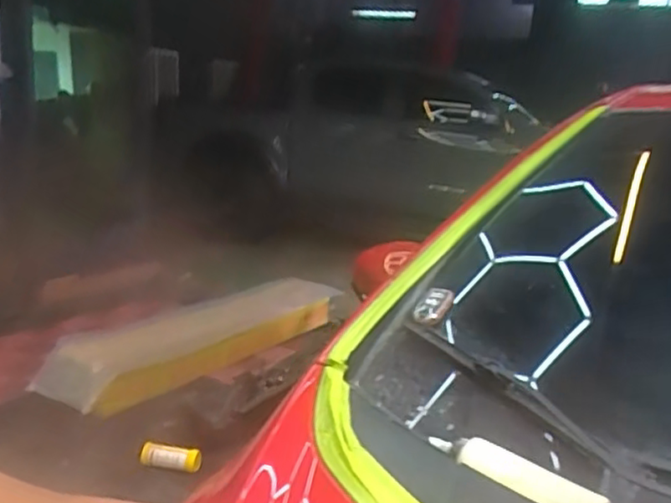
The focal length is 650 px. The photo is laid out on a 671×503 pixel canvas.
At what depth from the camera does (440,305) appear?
3.116 feet

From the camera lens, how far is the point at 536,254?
1.892m

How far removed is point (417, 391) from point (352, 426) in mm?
132

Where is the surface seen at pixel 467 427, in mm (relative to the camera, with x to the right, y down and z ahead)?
(159, 213, 773)

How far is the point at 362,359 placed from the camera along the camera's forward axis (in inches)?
36.09

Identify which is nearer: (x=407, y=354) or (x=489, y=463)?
(x=489, y=463)

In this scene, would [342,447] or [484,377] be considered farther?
[484,377]

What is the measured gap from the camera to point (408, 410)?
81.3 cm

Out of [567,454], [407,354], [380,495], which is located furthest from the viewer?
[407,354]

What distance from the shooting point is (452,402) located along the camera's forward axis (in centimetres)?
79.3

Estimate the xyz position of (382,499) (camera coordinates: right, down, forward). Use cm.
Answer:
(4.7, 24.4, 62.8)

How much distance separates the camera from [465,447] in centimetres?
68.9

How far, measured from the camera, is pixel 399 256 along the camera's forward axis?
1424mm

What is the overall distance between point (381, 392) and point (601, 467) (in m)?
0.286

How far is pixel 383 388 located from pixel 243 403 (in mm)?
2097

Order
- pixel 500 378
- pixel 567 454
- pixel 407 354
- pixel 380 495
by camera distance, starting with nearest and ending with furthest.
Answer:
pixel 380 495 < pixel 567 454 < pixel 500 378 < pixel 407 354

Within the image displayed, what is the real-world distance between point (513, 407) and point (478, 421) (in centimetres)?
4.5

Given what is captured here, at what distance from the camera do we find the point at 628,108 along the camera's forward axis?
1.565 metres

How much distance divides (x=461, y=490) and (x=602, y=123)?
1116mm

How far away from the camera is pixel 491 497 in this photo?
62.6 centimetres

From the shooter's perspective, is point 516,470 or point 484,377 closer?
point 516,470

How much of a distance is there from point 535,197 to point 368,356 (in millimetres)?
1059

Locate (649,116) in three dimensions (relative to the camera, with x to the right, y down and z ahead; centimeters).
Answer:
(76.3, -32.5, 158.5)
